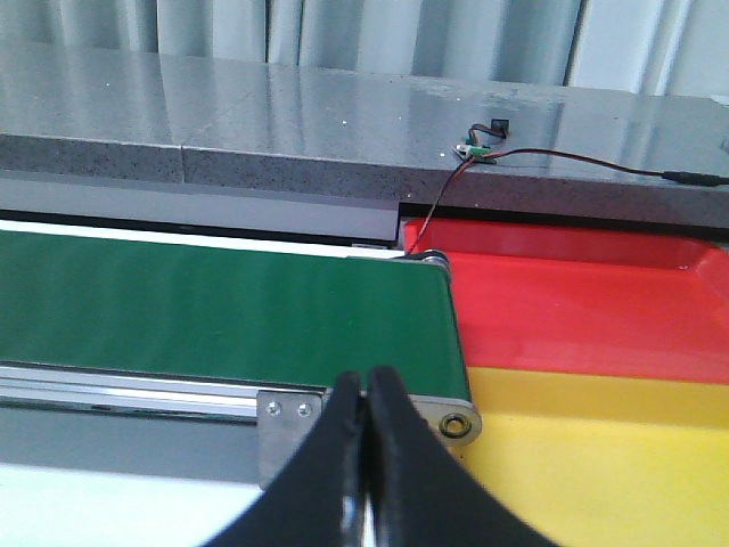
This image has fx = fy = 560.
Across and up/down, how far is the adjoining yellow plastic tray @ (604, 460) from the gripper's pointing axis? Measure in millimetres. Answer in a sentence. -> The sideways and vertical offset from the gripper's axis to the adjoining yellow plastic tray @ (604, 460) is 144 mm to the right and 165 mm down.
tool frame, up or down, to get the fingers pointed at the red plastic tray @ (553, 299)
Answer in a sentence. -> In the tool frame, pointing straight at the red plastic tray @ (553, 299) requires the gripper to move down.
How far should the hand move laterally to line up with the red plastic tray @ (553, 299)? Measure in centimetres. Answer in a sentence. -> The off-center distance of the red plastic tray @ (553, 299) from the gripper centerline is 17.4 cm to the right.
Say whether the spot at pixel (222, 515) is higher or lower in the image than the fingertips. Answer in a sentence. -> In the image, the spot at pixel (222, 515) appears lower than the fingertips.
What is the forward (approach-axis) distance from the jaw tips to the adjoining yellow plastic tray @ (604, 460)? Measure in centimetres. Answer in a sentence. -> The adjoining yellow plastic tray @ (604, 460) lies ahead of the gripper tips, along the gripper axis, by 18.4 cm.
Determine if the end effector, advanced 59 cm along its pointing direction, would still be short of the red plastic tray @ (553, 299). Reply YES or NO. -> NO.
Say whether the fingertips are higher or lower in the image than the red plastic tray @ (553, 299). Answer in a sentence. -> The fingertips are lower in the image.
